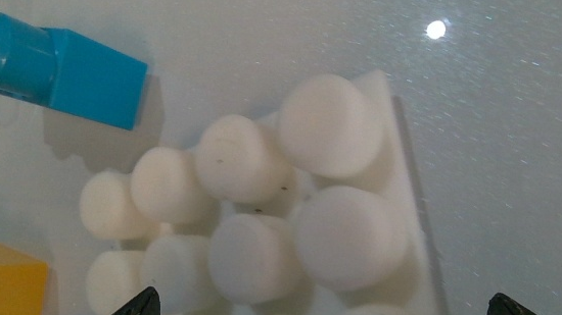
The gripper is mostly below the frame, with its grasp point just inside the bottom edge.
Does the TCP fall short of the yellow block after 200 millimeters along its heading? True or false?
False.
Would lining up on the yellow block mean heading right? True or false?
False.
